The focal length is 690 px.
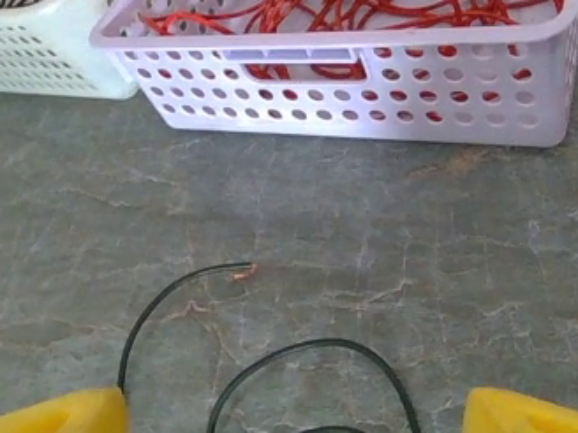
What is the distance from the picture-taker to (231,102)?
1.246 feet

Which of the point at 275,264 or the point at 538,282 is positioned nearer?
the point at 538,282

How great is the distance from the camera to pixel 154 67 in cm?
37.8

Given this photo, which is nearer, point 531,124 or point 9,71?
point 531,124

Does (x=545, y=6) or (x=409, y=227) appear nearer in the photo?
(x=409, y=227)

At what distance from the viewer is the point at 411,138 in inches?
13.96

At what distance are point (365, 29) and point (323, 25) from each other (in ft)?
0.094

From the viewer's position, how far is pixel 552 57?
27.4 centimetres

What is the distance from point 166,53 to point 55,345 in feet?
0.532

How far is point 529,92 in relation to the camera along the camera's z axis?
29.6 cm

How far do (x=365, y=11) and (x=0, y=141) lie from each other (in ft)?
0.901

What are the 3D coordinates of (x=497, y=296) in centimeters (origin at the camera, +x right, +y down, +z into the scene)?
(8.8, 3.3, 29.3)

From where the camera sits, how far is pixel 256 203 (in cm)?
37.2

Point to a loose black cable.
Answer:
(312,345)

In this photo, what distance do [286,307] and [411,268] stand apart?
0.061 m

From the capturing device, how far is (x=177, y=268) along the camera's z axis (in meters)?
0.363

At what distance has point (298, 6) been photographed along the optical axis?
46.0 centimetres

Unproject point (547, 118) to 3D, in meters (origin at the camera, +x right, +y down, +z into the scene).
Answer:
(0.117, -0.045, 0.309)
